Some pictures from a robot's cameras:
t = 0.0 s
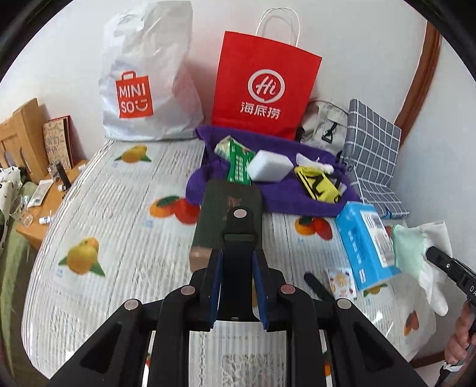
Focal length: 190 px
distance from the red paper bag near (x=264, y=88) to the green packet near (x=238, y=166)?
Around 0.207 m
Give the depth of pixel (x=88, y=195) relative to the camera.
Around 0.263 m
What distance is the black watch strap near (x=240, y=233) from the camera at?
Around 0.134 m
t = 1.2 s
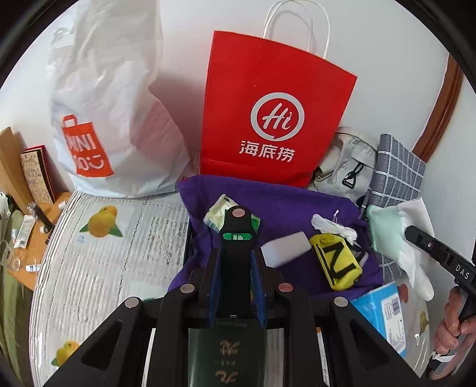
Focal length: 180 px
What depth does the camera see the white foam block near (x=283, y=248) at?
Around 0.210 m
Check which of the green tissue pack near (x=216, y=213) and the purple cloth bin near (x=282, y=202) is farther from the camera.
The purple cloth bin
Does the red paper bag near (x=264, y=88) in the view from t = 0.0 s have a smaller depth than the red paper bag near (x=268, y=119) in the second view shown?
No
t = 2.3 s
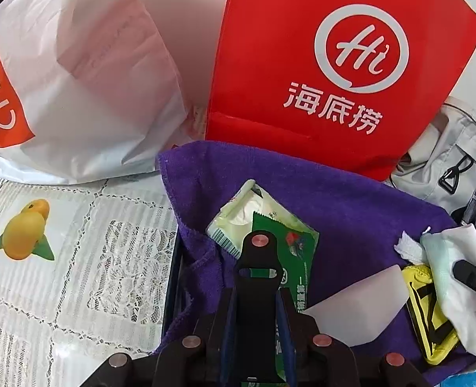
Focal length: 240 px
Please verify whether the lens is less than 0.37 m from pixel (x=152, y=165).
Yes
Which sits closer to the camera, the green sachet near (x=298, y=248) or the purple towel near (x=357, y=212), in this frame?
The green sachet
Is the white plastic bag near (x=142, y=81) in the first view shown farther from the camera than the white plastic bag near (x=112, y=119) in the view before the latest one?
Yes
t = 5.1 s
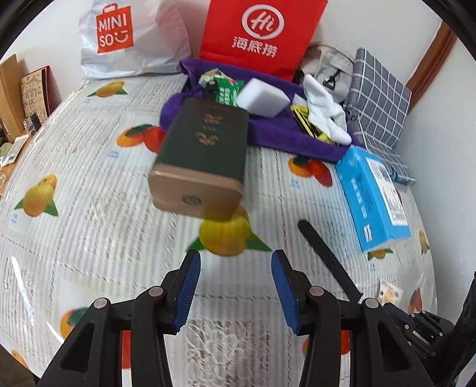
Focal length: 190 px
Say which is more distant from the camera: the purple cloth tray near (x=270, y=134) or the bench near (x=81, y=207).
The purple cloth tray
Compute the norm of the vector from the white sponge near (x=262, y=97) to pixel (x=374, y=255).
Around 0.294 m
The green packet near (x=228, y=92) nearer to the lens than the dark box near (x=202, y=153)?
No
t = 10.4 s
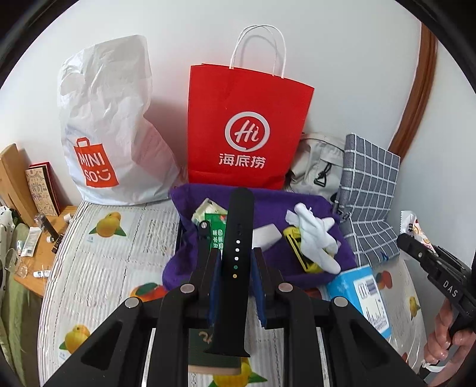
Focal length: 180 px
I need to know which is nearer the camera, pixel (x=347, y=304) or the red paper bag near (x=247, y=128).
Pixel (x=347, y=304)
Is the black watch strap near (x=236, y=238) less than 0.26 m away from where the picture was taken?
Yes
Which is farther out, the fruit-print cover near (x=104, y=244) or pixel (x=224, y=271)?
The fruit-print cover near (x=104, y=244)
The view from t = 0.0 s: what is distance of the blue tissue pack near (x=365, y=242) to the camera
Around 0.246 m
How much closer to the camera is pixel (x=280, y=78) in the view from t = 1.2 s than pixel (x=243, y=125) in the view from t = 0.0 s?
0.249 m
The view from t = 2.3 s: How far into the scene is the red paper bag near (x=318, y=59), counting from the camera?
Around 0.170 m
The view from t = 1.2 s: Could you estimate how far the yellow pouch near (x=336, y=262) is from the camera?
Around 0.264 m
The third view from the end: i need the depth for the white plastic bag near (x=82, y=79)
Around 0.111 m
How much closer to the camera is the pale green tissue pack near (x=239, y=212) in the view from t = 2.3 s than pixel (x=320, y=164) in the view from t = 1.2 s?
0.182 m
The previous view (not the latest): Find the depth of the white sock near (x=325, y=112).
Around 0.282 m
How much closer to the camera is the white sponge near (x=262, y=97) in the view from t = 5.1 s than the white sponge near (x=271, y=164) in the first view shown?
0.053 m
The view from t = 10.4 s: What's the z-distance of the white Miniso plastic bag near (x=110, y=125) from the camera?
Around 0.202 m
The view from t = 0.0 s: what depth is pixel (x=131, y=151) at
Around 0.363 m
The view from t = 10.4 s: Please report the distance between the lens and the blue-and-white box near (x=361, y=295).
Around 0.227 m
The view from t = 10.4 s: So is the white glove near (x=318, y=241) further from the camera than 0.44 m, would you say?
No
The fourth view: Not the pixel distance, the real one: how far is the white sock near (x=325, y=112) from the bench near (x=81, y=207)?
Around 0.372 m
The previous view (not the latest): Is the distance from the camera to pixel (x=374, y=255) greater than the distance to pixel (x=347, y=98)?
No
